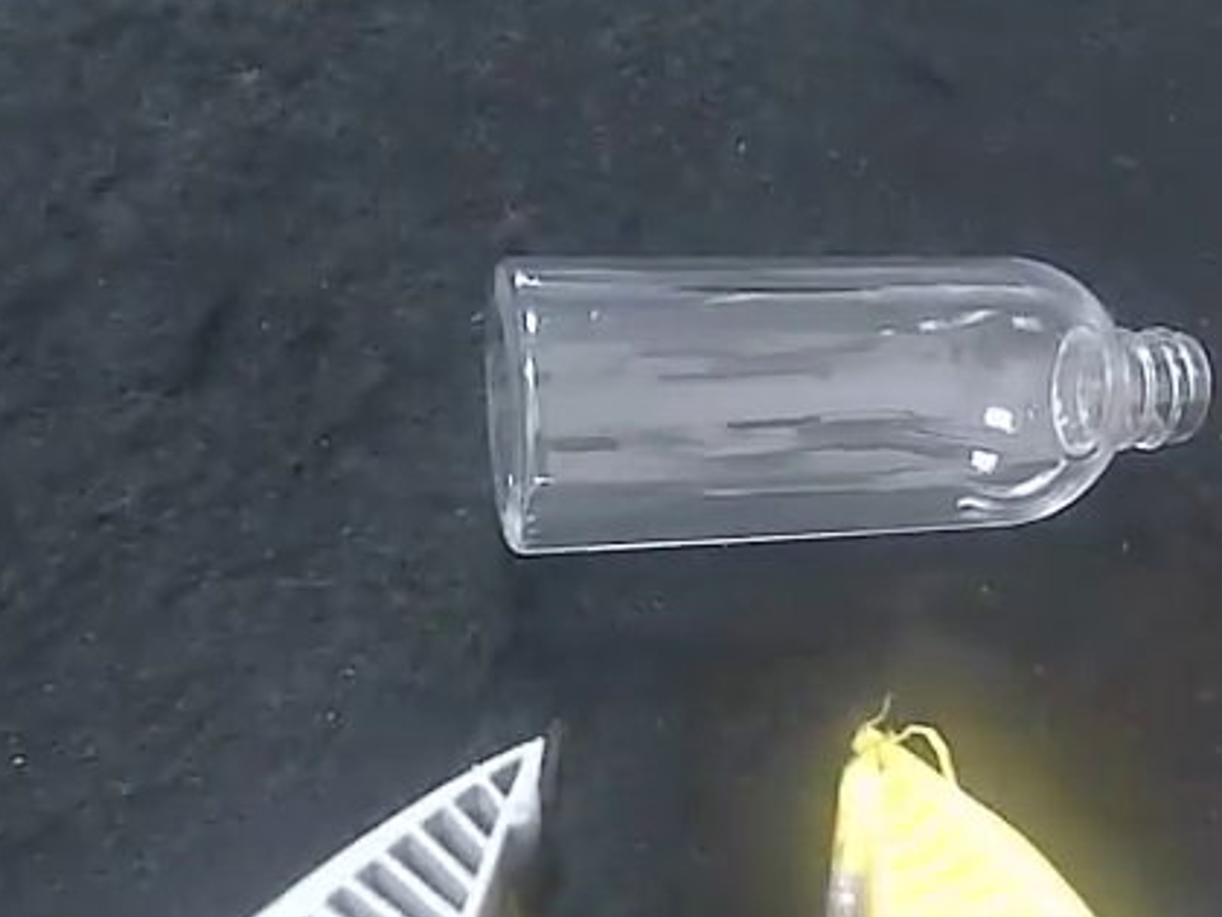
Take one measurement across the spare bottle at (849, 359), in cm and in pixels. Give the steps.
True size ≈ 4.5 cm
Opposite edges: (849, 260), (849, 537)
Apparent size = 537 - 260 = 277 px
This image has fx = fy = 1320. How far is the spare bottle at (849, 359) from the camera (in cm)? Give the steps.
Distance = focal length * true size / apparent size = 1320 * 4.5 / 277 = 21.4 cm
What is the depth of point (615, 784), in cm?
19.7
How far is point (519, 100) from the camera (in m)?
0.254
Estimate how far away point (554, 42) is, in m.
0.262
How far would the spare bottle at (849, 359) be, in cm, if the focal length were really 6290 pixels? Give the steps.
Distance = focal length * true size / apparent size = 6290 * 4.5 / 277 = 102.2 cm
